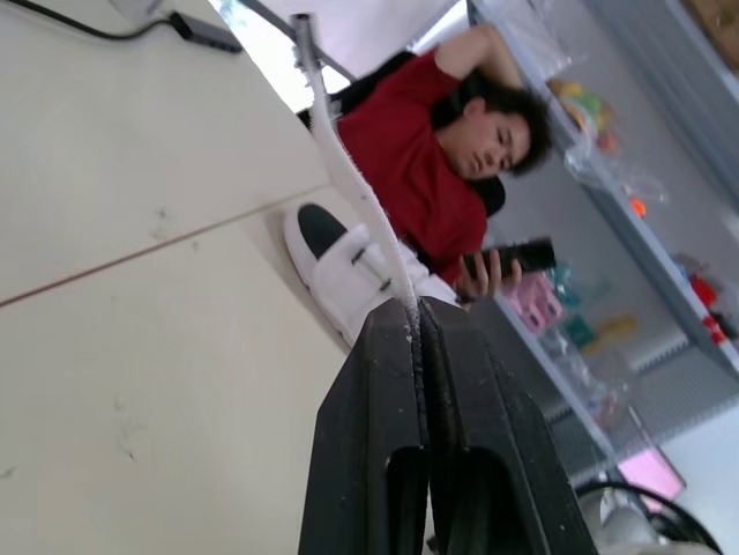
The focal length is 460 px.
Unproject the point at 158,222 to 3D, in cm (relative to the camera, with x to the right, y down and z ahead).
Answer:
(-11.2, -2.9, 24.0)

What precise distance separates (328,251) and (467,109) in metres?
0.840

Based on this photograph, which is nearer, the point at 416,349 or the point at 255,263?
the point at 416,349

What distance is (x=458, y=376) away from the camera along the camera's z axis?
0.067m

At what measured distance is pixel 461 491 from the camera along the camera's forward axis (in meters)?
0.060

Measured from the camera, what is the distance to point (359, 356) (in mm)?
74

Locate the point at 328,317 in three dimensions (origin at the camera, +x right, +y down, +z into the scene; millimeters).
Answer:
(-30, 28, 318)

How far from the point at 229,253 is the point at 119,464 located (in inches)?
5.76

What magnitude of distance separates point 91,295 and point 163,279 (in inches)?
1.59

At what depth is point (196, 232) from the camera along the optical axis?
0.857 ft

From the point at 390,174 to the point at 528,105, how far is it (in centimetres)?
38.0

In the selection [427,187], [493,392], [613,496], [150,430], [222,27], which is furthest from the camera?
[427,187]

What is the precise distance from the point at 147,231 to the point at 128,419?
4.03 inches

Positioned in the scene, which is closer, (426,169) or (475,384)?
(475,384)

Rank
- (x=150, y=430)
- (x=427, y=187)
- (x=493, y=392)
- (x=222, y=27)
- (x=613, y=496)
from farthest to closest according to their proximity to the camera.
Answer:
(x=427, y=187) > (x=222, y=27) > (x=613, y=496) > (x=150, y=430) > (x=493, y=392)

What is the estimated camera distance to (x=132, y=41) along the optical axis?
330 mm

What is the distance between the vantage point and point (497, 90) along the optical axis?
1028mm

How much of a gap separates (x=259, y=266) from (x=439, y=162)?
74.6cm

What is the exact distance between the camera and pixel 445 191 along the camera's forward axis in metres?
0.958

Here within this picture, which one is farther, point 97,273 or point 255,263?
point 255,263

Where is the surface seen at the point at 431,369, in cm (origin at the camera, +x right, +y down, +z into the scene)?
(1.0, 1.5, 7.4)

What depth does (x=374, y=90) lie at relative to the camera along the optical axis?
1038 millimetres

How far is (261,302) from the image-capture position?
272 mm
